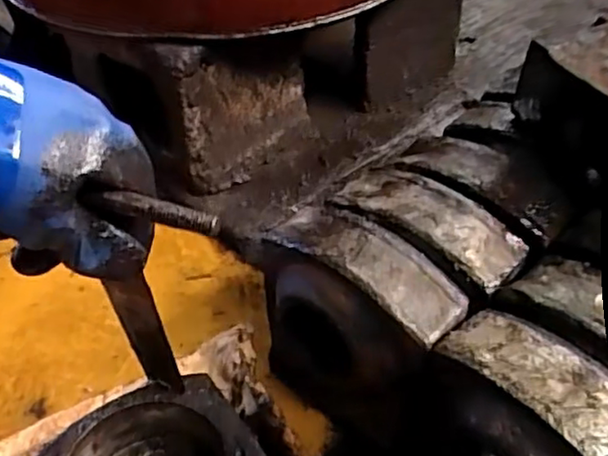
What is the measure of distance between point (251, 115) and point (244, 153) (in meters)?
0.047

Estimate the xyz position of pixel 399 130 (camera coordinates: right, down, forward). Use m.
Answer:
(0.121, -0.124, 0.827)

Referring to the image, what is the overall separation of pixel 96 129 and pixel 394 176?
0.286 meters

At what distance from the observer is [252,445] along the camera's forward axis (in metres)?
0.479

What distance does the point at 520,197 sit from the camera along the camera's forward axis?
0.510 meters

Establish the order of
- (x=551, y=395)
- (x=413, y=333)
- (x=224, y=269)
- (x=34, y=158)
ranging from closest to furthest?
(x=34, y=158)
(x=551, y=395)
(x=413, y=333)
(x=224, y=269)

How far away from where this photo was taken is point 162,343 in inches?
17.82

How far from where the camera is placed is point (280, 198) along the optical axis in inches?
29.96

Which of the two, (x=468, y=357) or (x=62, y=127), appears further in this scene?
(x=468, y=357)

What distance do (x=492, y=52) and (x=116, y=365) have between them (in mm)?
680

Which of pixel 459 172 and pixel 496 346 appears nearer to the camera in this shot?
pixel 496 346

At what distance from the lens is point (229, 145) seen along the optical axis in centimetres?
76.0

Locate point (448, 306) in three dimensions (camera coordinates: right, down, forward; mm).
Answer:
(101, 55, 456)

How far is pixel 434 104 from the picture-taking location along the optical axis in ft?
2.817

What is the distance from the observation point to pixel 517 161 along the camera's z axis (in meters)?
0.544

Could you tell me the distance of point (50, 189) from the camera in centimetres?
30.3

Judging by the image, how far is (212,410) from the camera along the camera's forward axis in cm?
50.3

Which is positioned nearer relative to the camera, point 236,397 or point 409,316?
point 409,316

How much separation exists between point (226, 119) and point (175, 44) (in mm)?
110

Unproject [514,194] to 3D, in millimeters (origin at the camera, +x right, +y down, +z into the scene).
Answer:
(166, -27, 512)

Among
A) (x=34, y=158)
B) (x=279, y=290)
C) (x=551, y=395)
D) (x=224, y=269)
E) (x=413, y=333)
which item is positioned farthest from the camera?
(x=224, y=269)

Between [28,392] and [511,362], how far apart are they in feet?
1.466

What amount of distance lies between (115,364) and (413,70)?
52.7cm
